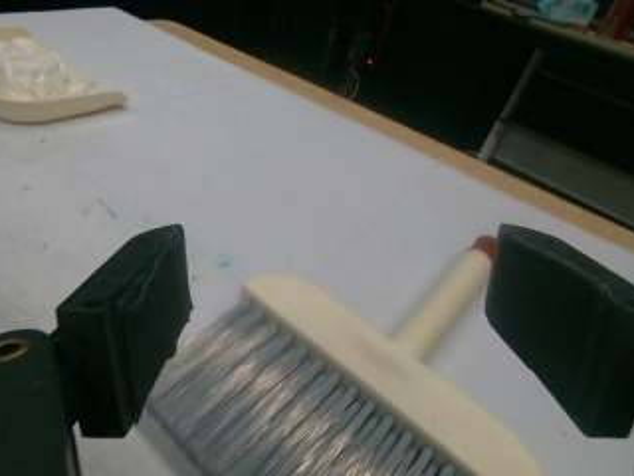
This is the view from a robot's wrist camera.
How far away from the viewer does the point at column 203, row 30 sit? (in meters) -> 1.454 meters
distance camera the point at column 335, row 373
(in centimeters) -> 19.6 centimeters
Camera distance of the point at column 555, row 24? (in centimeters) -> 105.0 centimeters
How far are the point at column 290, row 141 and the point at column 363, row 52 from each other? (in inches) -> 67.6 inches
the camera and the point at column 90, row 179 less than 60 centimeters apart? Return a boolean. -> True
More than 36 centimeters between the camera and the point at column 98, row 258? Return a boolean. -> False
